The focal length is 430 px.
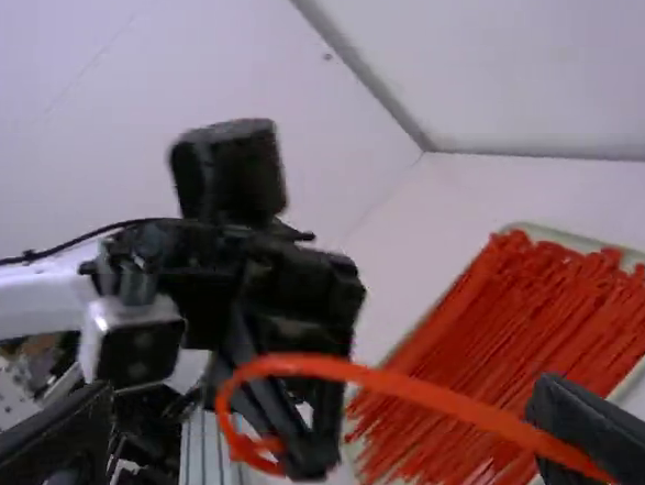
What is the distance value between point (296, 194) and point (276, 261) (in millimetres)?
710

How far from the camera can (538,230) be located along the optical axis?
54.8cm

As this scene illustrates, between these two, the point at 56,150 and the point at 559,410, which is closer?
the point at 559,410

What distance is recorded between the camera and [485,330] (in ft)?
1.620

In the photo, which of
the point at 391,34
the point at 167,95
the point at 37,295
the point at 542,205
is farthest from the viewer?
the point at 167,95

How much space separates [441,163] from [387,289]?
32.7cm

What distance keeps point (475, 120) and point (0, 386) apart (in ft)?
2.492

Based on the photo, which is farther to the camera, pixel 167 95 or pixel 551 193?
pixel 167 95

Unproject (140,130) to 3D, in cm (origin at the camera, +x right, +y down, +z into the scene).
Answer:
(-34.5, -21.2, 81.3)

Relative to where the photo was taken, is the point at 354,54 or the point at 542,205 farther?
the point at 354,54

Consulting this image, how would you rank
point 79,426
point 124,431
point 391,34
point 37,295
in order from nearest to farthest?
point 79,426 → point 37,295 → point 391,34 → point 124,431

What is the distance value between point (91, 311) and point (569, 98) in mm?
593

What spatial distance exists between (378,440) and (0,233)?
2.480ft

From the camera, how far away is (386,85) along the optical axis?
912mm

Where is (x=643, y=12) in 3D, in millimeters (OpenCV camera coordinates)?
(298, -213, 397)

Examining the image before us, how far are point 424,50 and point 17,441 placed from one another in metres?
0.764

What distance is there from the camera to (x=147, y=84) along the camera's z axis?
800 millimetres

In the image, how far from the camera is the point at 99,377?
194mm

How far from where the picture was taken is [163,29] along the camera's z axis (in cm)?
78.9

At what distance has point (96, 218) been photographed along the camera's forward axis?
0.822 m

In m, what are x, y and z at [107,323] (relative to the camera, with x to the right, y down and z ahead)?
(-0.094, 0.036, 0.187)

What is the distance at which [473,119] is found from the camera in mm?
763

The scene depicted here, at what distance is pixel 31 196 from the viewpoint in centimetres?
78.4
